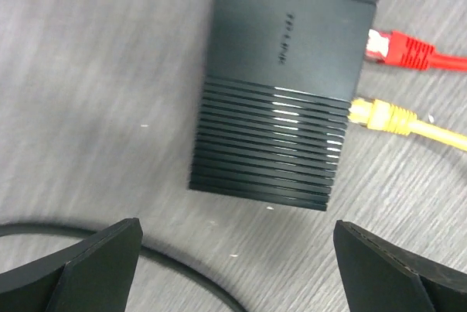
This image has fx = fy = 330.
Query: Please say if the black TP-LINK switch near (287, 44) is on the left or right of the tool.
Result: Right
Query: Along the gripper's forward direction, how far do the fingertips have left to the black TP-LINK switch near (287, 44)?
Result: 4.9 cm
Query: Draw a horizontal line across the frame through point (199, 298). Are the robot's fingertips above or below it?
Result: Above
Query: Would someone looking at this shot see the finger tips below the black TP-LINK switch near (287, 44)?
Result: Yes
